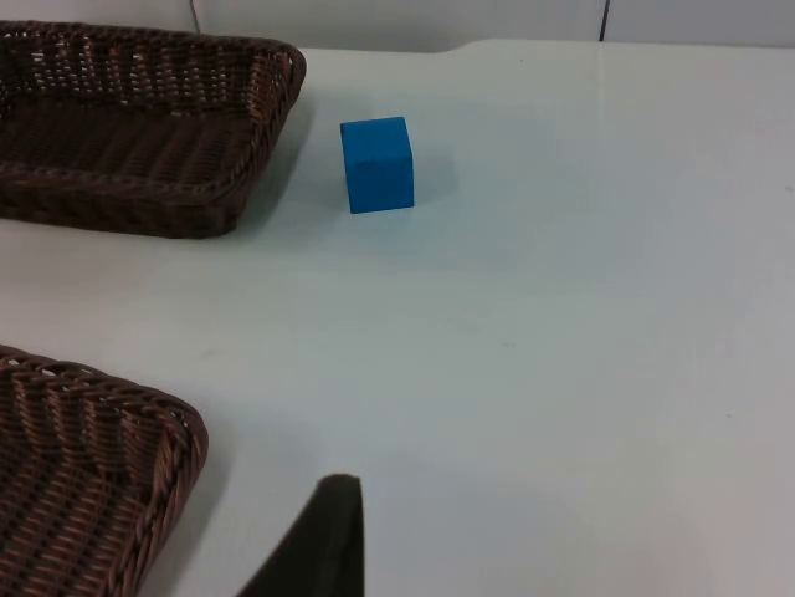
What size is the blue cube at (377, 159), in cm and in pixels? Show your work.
Real size ~ 6.8 cm
Edges: (373, 119), (384, 209)
Apparent size = sqrt((384 - 373)**2 + (209 - 119)**2) = 91 px
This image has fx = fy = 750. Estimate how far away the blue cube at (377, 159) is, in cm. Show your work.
Distance from the camera = focal length * real size / apparent size = 750 * 6.8 / 91 = 56.0 cm
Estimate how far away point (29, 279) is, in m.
0.55
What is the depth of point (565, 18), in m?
0.71
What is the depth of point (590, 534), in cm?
40.7
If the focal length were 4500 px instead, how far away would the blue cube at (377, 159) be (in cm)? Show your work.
Distance from the camera = focal length * real size / apparent size = 4500 * 6.8 / 91 = 336.3 cm
